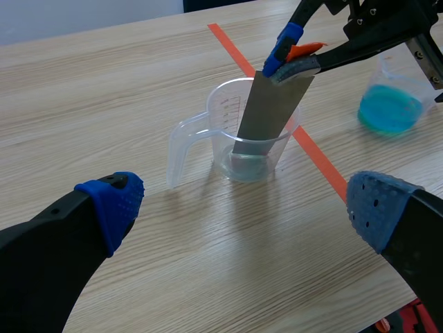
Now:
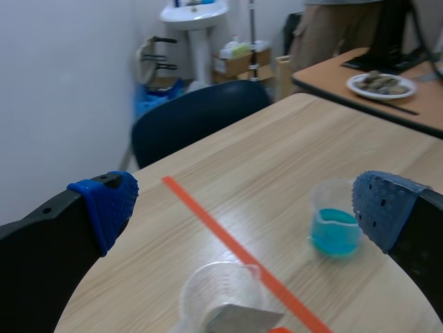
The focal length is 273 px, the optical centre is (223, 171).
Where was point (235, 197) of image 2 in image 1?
hidden
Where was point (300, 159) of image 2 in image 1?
hidden
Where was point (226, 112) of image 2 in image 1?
out of view
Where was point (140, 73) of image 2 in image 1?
out of view
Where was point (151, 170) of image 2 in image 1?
[197, 15]
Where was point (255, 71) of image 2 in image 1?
out of view
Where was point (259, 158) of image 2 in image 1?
[322, 29]
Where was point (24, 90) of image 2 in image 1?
out of view
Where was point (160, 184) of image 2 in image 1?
[205, 30]
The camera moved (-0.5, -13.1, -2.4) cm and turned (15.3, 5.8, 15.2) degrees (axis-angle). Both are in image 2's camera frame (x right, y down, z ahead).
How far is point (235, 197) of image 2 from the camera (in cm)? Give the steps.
In image 1: hidden, so can't triangulate
Estimated depth: about 53.9 cm
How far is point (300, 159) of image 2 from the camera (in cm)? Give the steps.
In image 1: hidden, so can't triangulate
Estimated depth: about 61.2 cm
